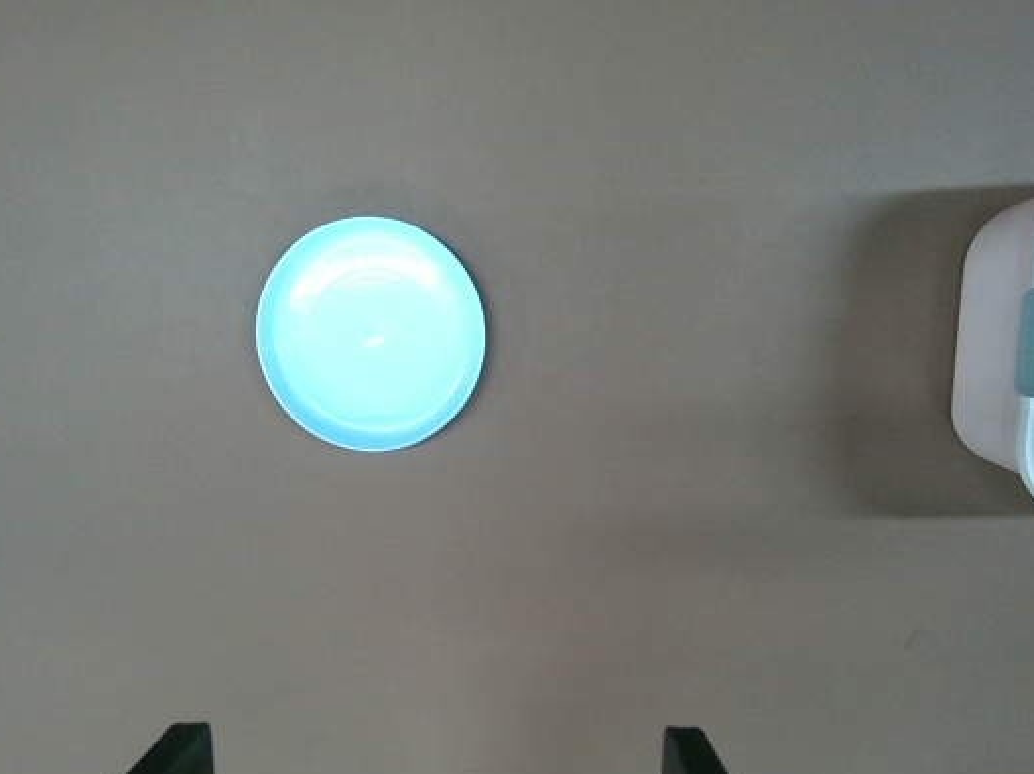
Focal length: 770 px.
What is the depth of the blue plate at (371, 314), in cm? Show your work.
Real size ≈ 18.4 cm
Opposite edges: (370, 217), (370, 450)
Size in pixels = 450 - 217 = 233 px
Depth = focal length · real size / size in pixels = 770 · 18.4 / 233 = 60.8 cm
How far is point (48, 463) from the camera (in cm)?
67.0
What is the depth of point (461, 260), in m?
0.611
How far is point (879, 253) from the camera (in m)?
0.589
